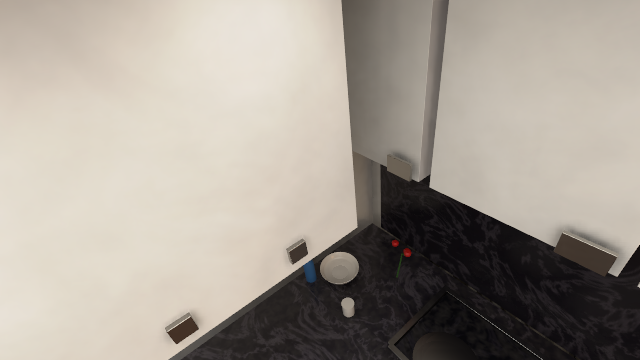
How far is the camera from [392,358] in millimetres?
1601

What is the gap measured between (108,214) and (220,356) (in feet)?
4.918

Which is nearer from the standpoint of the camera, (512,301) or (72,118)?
(72,118)

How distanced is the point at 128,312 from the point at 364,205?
2.011 metres

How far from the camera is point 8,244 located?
48.1cm

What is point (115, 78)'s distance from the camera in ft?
1.580

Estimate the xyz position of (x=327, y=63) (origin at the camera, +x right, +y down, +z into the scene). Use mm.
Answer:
(18, -274, 721)

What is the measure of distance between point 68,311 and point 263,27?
2.150ft

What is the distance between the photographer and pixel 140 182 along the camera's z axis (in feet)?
1.859

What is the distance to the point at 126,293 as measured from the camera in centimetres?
63.7

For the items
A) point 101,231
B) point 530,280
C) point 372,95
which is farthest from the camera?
point 530,280

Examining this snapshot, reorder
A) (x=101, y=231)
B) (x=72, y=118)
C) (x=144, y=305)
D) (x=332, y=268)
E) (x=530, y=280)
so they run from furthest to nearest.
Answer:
(x=332, y=268)
(x=530, y=280)
(x=144, y=305)
(x=101, y=231)
(x=72, y=118)

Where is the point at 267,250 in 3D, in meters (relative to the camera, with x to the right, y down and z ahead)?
(-0.145, 0.194, 0.845)

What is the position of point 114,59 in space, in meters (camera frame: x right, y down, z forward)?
(-0.316, -0.185, 0.472)

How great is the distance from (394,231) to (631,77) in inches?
68.40

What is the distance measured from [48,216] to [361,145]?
1151 millimetres

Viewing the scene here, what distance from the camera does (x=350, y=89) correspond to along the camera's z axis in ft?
4.329

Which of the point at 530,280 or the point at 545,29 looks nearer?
the point at 545,29

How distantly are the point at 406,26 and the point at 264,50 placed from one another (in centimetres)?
57.6

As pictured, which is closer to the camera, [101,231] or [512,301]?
[101,231]

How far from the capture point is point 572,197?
0.812 meters

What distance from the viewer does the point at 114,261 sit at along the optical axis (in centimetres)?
59.5

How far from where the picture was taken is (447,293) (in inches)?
72.14
